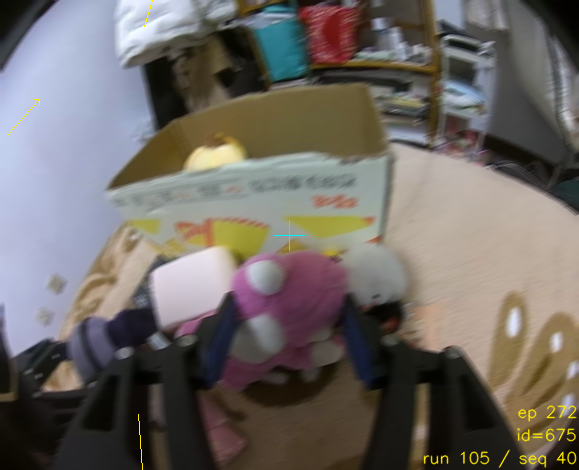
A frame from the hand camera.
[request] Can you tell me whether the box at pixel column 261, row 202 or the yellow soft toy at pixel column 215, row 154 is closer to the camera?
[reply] The box
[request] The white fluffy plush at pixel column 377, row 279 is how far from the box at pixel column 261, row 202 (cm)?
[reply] 8.0 cm
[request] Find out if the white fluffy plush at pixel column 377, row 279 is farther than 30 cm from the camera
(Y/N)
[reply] N
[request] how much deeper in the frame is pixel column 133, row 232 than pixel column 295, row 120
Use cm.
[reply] 10.6 cm
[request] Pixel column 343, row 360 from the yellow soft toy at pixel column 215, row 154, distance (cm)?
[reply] 23.3 cm
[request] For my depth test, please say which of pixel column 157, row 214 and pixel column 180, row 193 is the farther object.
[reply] Pixel column 157, row 214
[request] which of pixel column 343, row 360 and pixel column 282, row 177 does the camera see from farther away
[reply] Pixel column 343, row 360
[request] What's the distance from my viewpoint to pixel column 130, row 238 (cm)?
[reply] 31.7 cm
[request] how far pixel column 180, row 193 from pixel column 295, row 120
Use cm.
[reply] 15.1 cm
